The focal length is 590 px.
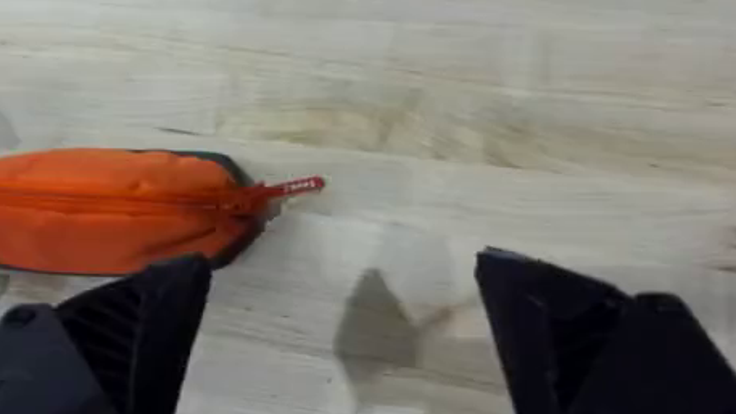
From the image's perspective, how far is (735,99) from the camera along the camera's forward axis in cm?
35.5

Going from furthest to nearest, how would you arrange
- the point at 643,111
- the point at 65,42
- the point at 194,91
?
1. the point at 65,42
2. the point at 194,91
3. the point at 643,111

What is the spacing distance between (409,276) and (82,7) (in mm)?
327

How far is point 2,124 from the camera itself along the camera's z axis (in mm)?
445

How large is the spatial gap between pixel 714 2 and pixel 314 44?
0.248 m

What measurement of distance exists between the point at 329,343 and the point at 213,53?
221mm

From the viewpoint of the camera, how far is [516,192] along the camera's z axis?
1.206ft

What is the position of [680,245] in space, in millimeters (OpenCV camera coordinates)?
(179, 22, 346)

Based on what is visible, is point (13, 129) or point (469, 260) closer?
point (469, 260)

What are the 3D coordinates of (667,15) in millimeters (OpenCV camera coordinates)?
(181, -116, 370)

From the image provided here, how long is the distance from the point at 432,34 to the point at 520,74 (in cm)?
6.4

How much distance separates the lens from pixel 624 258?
350mm

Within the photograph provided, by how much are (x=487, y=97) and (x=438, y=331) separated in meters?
0.150

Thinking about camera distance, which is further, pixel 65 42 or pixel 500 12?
pixel 65 42

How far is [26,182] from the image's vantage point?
32.5cm

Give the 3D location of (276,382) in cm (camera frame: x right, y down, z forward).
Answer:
(-5.9, 11.3, 37.3)

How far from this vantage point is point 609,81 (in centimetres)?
37.0

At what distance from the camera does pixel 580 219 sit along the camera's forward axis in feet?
1.175

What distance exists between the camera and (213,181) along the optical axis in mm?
348

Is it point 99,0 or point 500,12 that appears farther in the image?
point 99,0

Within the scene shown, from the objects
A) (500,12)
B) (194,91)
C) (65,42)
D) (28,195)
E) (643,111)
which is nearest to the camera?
(28,195)

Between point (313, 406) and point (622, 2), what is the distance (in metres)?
0.317

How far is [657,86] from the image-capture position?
1.194 ft
